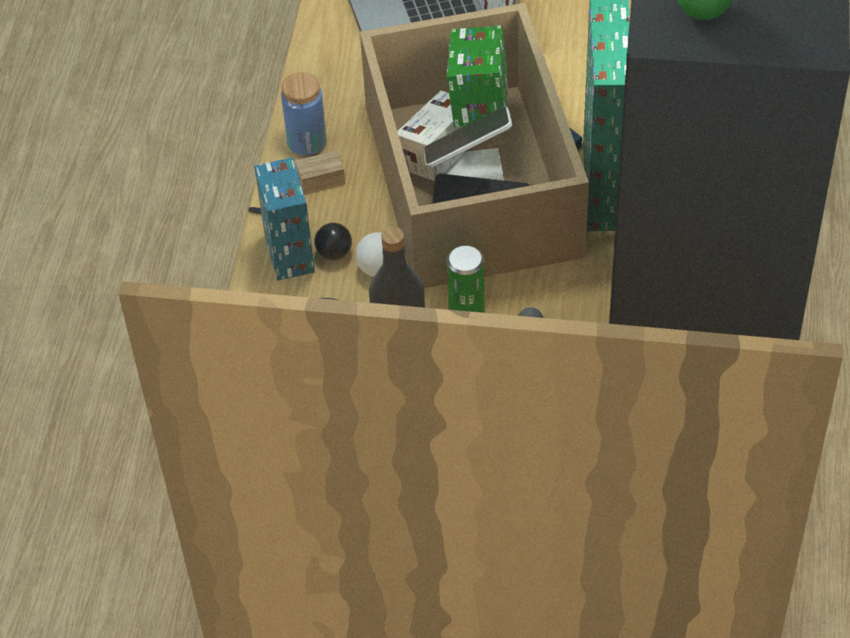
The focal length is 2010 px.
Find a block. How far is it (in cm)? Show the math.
Pixel: (320, 172)
Edges: (316, 155), (325, 189)
Size in the image = √((325 − 316)² + (189 − 155)²) = 35 px
Actual size ≈ 5.4 cm
Depth = focal length × actual size / size in the image = 2010 × 5.4 / 35 = 310.1 cm
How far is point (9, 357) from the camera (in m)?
3.86
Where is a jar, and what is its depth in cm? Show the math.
Pixel: (303, 113)
Edges: (284, 115), (323, 111)
Size in the image = √((323 − 284)² + (115 − 111)²) = 39 px
Actual size ≈ 6.1 cm
Depth = focal length × actual size / size in the image = 2010 × 6.1 / 39 = 314.4 cm
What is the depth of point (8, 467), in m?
3.70
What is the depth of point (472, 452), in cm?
257.4
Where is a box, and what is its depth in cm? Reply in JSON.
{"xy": [476, 73], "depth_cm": 295.7}
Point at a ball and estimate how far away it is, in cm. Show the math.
Pixel: (333, 241)
Edges: (314, 241), (351, 241)
Size in the image = 351 − 314 = 37 px
Actual size ≈ 5.5 cm
Depth = focal length × actual size / size in the image = 2010 × 5.5 / 37 = 298.8 cm
